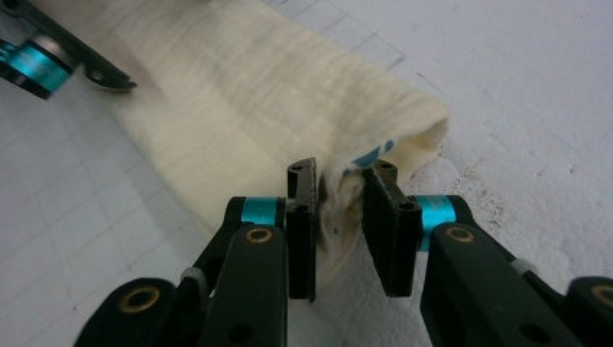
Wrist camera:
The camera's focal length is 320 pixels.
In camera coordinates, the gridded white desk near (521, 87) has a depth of 0.12m.
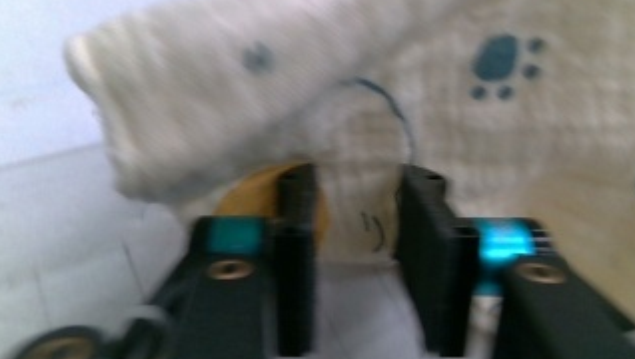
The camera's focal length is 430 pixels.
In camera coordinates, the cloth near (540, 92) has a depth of 0.11m.
